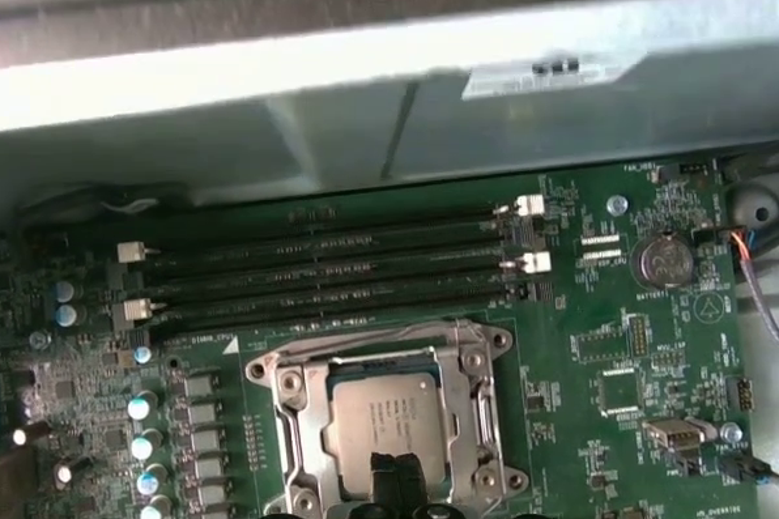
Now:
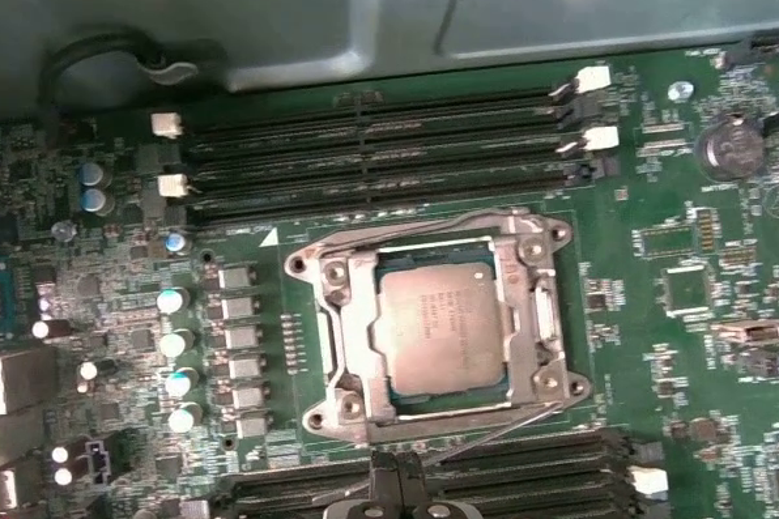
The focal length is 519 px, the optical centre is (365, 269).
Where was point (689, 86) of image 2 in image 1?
[625, 202]
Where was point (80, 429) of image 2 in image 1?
out of view
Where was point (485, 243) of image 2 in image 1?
[430, 354]
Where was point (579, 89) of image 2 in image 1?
[519, 213]
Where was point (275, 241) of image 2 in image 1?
[236, 348]
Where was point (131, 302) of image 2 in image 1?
[104, 404]
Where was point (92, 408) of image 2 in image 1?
[69, 501]
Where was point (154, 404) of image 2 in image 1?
[127, 497]
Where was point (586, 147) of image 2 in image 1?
[524, 268]
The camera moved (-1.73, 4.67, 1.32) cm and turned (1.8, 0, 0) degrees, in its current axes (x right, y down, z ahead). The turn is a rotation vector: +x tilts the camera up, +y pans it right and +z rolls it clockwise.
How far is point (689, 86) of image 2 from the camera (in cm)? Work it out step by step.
Match in image 1: (625, 202)
Lens distortion: small
Corrected for the turn = (625, 202) rotated by (-1.8, 0, 0) degrees = (624, 219)
Shift in y = 219 - 86 = 133 px
Pixels from centre = 219 - 269 = -50 px
Depth = (focal length · move down - pixels from centre · move ahead) / shift = (519 · 4.67 - (-50) · 1.32) / 133 = (2423.73 - (-66)) / 133 = 2489.73 / 133 = 18.7 cm
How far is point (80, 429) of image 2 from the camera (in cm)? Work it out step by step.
Match in image 1: out of view, so can't triangulate
Depth ≈ 18.2 cm
